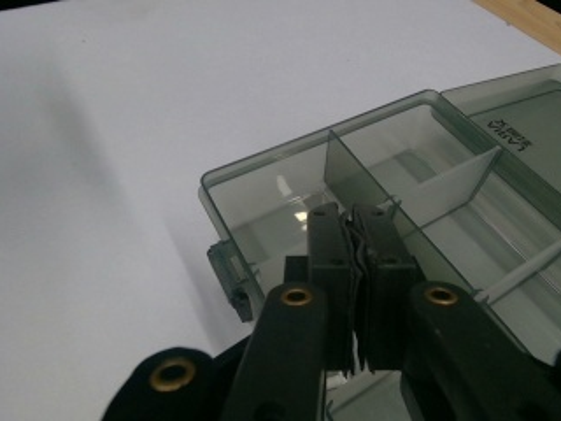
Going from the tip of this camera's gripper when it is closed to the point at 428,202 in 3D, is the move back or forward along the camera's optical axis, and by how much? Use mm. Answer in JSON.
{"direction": "forward", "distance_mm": 61}

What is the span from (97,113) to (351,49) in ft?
0.60

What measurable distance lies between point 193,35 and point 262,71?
0.228 feet

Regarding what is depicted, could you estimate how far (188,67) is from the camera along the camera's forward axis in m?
0.28

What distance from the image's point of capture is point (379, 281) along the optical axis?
0.245ft

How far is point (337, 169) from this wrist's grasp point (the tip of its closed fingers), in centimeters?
7.9

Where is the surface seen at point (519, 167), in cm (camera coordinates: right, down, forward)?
(10.8, -1.9, 16.4)

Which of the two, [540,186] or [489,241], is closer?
[540,186]

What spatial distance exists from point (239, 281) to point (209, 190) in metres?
0.04

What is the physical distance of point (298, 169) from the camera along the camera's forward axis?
0.19 metres

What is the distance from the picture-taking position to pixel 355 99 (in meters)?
0.25

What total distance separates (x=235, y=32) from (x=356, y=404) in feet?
0.90

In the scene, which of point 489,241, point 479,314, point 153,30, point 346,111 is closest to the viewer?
point 479,314

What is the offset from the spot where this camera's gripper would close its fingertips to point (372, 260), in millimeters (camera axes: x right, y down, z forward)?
(1, 4, -34)

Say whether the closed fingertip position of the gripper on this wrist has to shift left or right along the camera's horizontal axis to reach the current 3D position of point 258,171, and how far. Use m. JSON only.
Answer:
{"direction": "left", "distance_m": 0.027}

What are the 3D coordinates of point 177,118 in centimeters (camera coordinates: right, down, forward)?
(-6.4, -5.8, 24.6)

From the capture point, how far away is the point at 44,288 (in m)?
0.18

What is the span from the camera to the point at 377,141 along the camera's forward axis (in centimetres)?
20.1

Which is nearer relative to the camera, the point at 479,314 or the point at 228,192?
the point at 479,314

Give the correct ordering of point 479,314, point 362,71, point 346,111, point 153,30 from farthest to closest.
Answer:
point 153,30
point 362,71
point 346,111
point 479,314

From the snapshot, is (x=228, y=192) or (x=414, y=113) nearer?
(x=228, y=192)

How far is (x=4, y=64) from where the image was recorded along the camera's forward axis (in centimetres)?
27.9

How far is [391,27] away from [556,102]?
0.14 meters

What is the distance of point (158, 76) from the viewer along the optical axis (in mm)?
270

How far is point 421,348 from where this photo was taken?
2.49 inches

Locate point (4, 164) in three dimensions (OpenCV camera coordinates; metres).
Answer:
(-0.154, -0.026, 0.225)

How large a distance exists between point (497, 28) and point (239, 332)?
318mm
